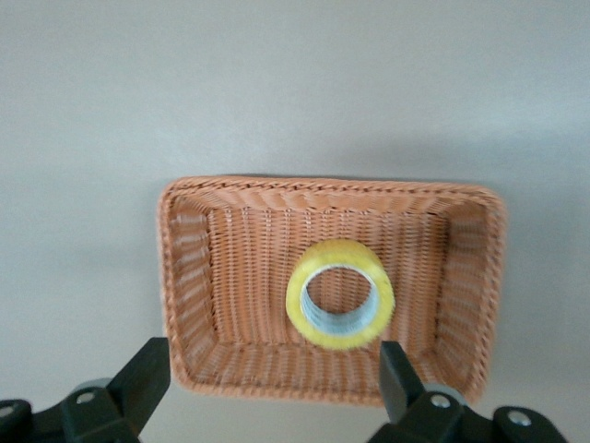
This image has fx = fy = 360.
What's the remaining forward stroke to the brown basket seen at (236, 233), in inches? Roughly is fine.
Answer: 10 inches
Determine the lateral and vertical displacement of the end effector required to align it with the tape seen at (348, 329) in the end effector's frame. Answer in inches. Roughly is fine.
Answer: 3 inches to the right / 3 inches down
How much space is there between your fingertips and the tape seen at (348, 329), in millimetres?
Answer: 245 millimetres
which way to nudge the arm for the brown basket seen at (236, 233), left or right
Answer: Left
